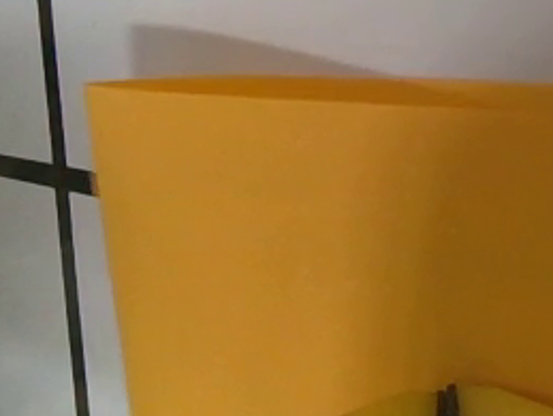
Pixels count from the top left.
What's the depth to the folded paper at (498, 242)?
Options: 8 cm | 5 cm
Answer: 8 cm
What's the distance to the surface at (293, 75) from the camera position?
Options: 5 cm | 10 cm
Answer: 10 cm
What is the true 3D distance from the surface at (101, 180) to the surface at (472, 357)?
Options: 7 cm | 4 cm | 3 cm | 2 cm
Answer: 7 cm
From the camera, how far is the surface at (472, 357)?
Options: 16 cm | 9 cm | 3 cm | 5 cm
Answer: 9 cm
